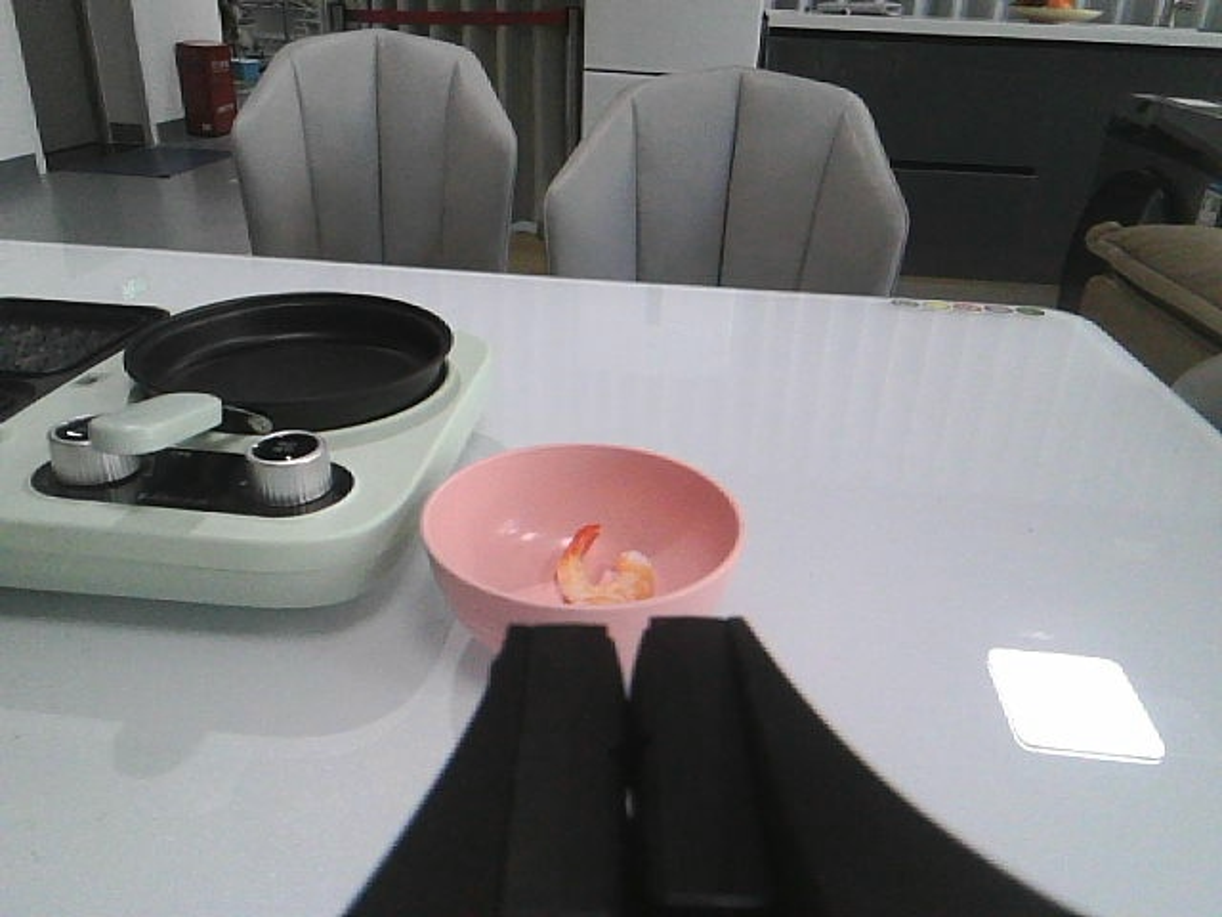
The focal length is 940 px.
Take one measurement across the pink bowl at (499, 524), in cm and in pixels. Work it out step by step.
Physical span ≈ 12.1 cm
Opposite edges: (420, 525), (727, 574)
Span in the image = √((727 − 420)² + (574 − 525)²) = 311 px
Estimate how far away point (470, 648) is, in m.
0.399
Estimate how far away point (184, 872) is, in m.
0.299
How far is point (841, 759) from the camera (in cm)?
8.4
